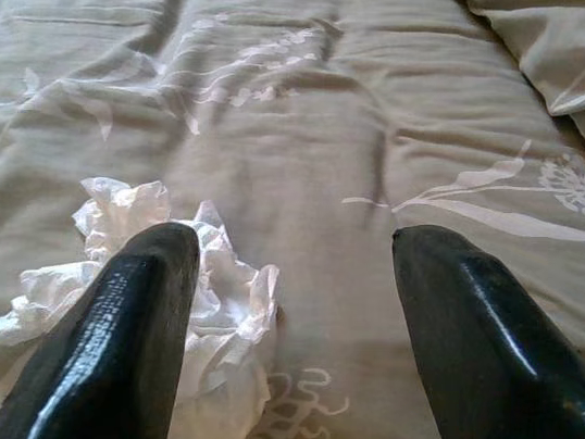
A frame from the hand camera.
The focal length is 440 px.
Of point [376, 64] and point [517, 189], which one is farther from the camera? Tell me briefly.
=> point [376, 64]
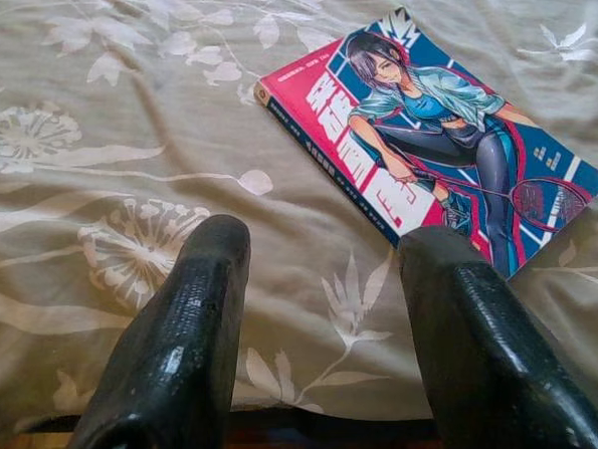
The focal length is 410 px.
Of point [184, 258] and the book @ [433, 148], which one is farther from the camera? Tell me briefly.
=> the book @ [433, 148]
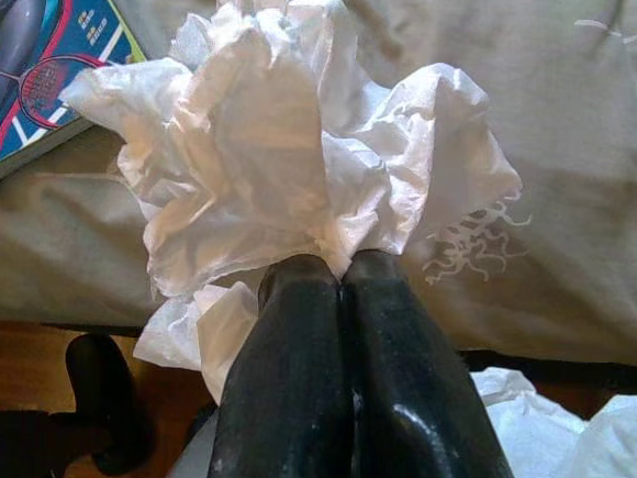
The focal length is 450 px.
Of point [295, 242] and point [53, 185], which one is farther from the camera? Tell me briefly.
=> point [53, 185]
